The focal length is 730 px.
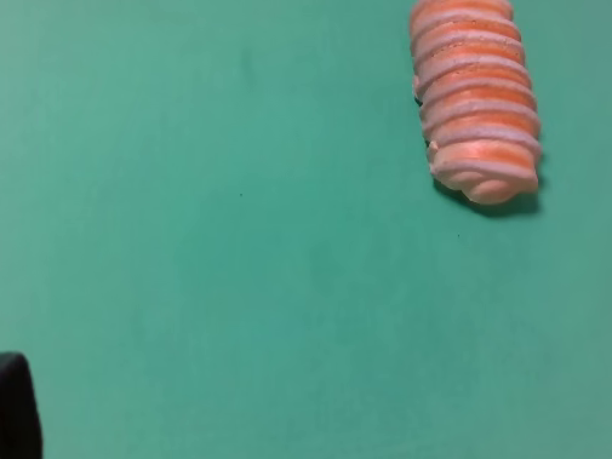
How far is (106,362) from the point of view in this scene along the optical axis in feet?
1.125

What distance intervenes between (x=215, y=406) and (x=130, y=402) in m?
0.038

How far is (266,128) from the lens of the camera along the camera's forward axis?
0.412 meters

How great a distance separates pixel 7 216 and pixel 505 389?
0.852 feet

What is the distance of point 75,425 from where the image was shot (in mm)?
329

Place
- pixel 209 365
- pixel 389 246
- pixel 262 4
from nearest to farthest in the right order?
1. pixel 209 365
2. pixel 389 246
3. pixel 262 4

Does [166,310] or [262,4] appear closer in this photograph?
[166,310]

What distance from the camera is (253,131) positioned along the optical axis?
411 millimetres

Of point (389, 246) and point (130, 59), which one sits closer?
point (389, 246)

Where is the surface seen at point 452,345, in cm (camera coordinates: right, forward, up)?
(7.1, 35.8, -5.7)

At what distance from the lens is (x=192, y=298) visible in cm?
36.1

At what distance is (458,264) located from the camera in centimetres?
38.0

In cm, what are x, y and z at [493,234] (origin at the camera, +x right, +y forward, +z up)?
(10.0, 39.0, -0.3)

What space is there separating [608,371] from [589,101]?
0.167m

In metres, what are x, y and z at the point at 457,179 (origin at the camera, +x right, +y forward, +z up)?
(0.079, 0.380, 0.026)

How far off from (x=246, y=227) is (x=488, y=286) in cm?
12.8

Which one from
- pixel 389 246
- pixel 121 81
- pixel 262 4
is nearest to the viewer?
pixel 389 246

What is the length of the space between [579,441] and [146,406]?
198mm

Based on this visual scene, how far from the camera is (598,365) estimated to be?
0.359 m

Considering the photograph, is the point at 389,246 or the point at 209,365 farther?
the point at 389,246

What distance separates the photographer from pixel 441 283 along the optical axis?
37.4cm

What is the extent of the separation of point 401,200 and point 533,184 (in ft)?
0.225

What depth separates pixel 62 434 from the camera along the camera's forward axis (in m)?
0.326
